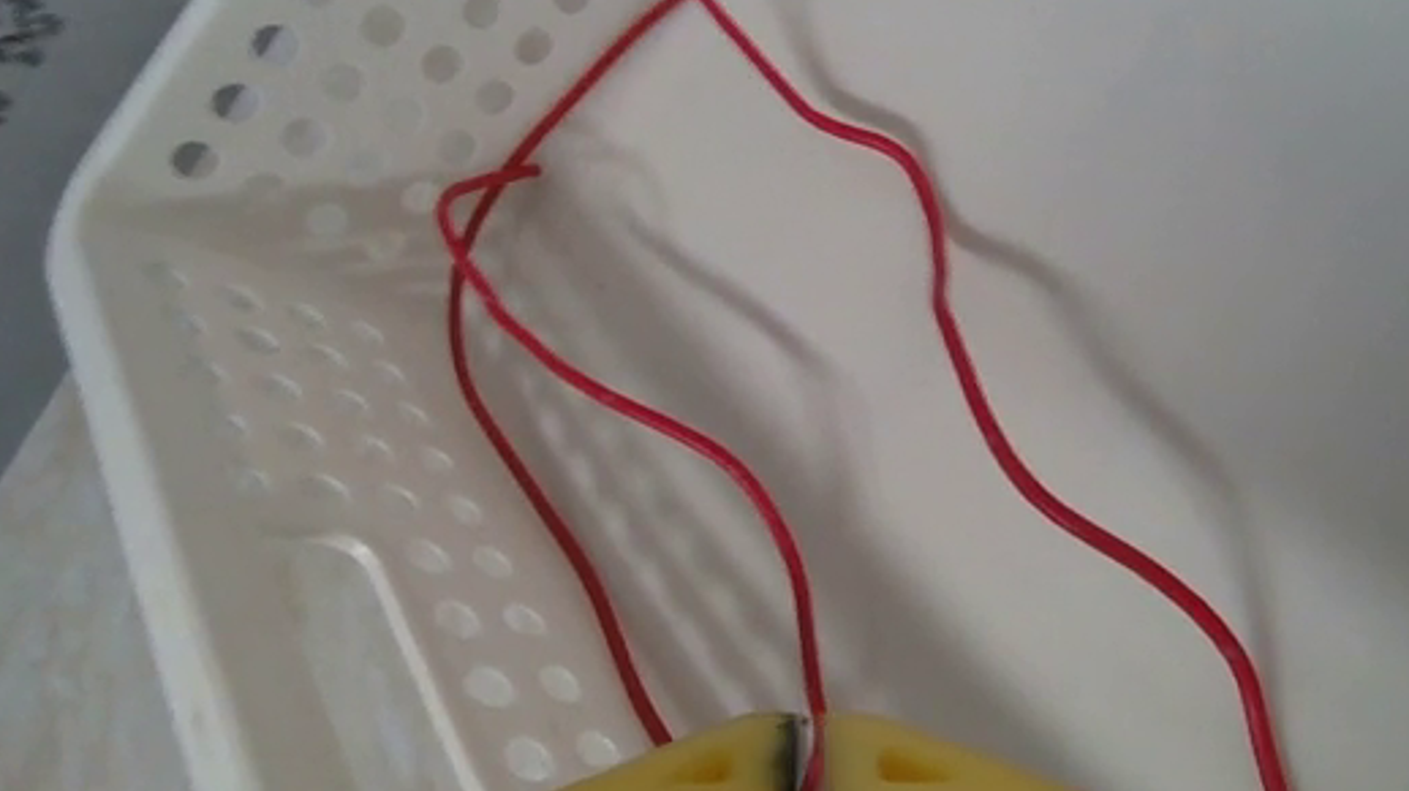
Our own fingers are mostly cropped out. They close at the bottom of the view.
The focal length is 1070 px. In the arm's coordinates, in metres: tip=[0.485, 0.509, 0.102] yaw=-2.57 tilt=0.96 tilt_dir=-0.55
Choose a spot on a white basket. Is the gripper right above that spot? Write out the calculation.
White basket: at (376, 642)
Going straight down, the gripper lands at: (1093, 771)
Error right in the image ≈ -0.100 m
Error up in the image ≈ 0.020 m
Image right, in the arm's axes = (cos(yaw), sin(yaw)) = (cos(-2.57), sin(-2.57)) = (-0.841, -0.541)
Image up, in the arm's axes = (-sin(yaw), cos(yaw)) = (0.541, -0.841)
Move = error right × image right + error up × image up = -0.100 × (-0.841, -0.541) + 0.020 × (0.541, -0.841) = (0.095, 0.037) m
New position = tip + move = (0.485, 0.509) + (0.095, 0.037) = (0.580, 0.546) m
Distance to move = √(0.095² + 0.037²) = 0.102 m
Lined up (within 0.02 m)? 0.102 ≥ 0.02, so no
